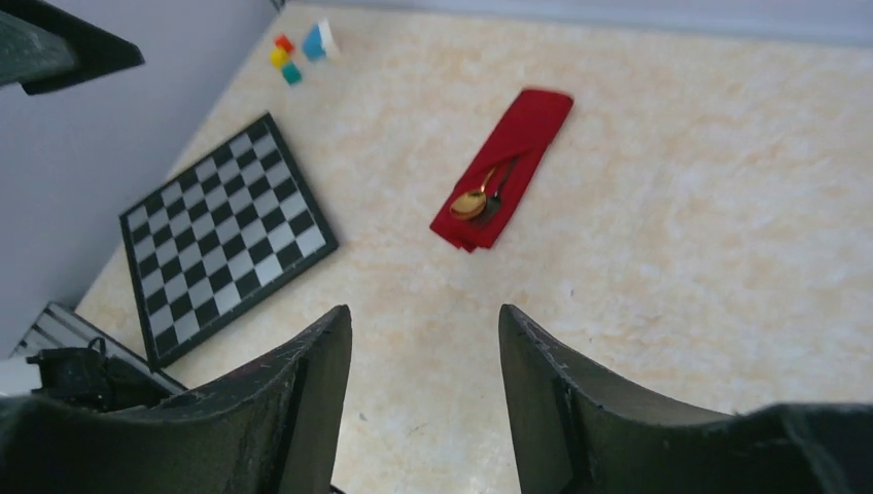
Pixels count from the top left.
Operator: How much does the wrist need to advance for the fingertips to be even with the gold spoon at [464, 208]? Use centimetres. Reply in plain English.
Robot: 32.2 centimeters.
Operator: Relative to the gripper, how far over to the left or right is the gold spoon at [464, 208]? Use centimetres. Reply in plain English.
Robot: 4.0 centimeters to the right, approximately.
